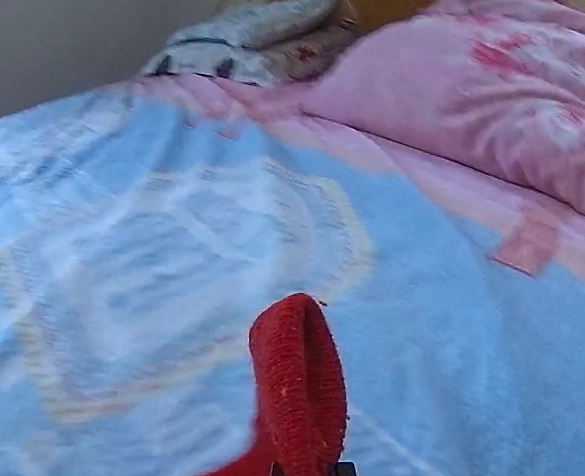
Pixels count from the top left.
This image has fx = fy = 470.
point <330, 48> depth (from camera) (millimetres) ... 1121
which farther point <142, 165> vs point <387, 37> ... point <387, 37>
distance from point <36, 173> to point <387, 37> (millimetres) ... 574
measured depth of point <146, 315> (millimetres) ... 309
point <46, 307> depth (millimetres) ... 318
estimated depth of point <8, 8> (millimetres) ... 1520
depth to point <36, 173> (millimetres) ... 598
